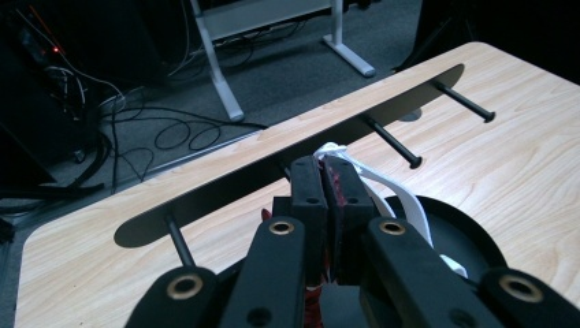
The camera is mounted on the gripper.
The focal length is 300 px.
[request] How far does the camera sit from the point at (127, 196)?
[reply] 41 centimetres.
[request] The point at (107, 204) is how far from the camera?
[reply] 40 centimetres.
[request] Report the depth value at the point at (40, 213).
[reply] 119 centimetres.
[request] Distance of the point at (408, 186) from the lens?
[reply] 37 centimetres.
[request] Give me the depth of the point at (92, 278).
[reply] 33 centimetres.
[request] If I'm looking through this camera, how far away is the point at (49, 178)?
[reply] 119 centimetres.
